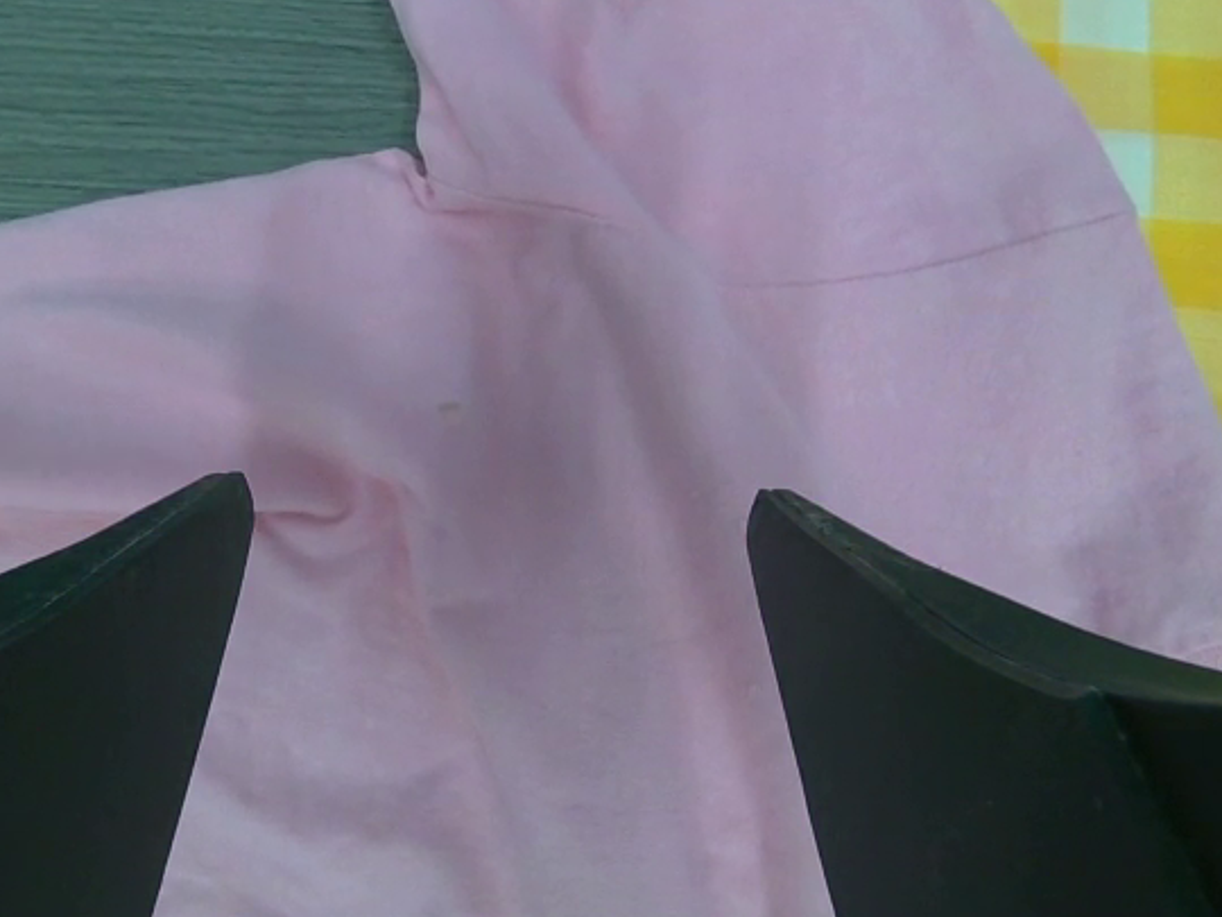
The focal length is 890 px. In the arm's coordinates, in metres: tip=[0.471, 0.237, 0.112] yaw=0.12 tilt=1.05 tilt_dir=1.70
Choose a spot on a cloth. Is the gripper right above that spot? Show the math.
Cloth: pixel (750, 218)
Where the gripper would land: (499, 530)
Gap right in the picture ≈ 0.068 m
Gap up in the picture ≈ 0.086 m
Picture right, in the arm's axes = (cos(yaw), sin(yaw)) = (cos(0.12), sin(0.12)) = (0.993, 0.120)
Picture up, in the arm's axes = (-sin(yaw), cos(yaw)) = (-0.120, 0.993)
Move = gap right · picture right + gap up · picture up = 0.068 · (0.993, 0.120) + 0.086 · (-0.120, 0.993) = (0.057, 0.094) m
Goal = tip + move = (0.471, 0.237) + (0.057, 0.094) = (0.528, 0.331) m
Length of the move = √(0.057² + 0.094²) = 0.110 m
Lined up (within 0.02 m)? 0.110 ≥ 0.02, so no
